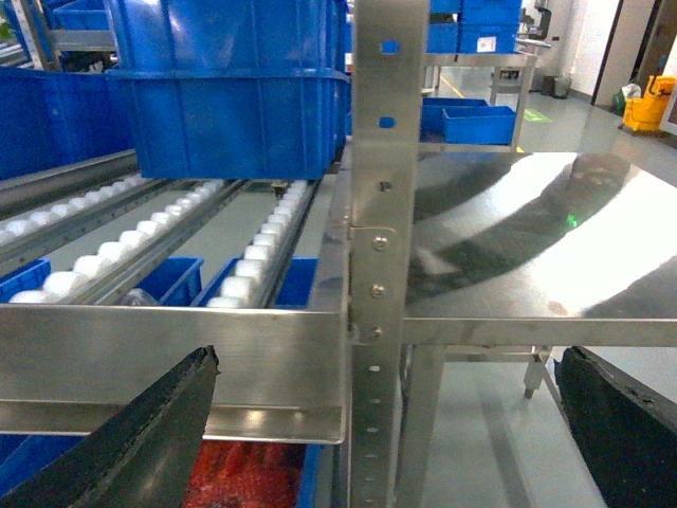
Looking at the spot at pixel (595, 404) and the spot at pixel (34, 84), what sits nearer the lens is the spot at pixel (595, 404).
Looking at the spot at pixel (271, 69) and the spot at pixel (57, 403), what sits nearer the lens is the spot at pixel (57, 403).
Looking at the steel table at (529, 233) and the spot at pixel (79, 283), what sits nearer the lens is the spot at pixel (79, 283).
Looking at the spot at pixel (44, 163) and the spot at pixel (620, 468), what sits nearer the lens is the spot at pixel (620, 468).
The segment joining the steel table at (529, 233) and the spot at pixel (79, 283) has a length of 565 mm.
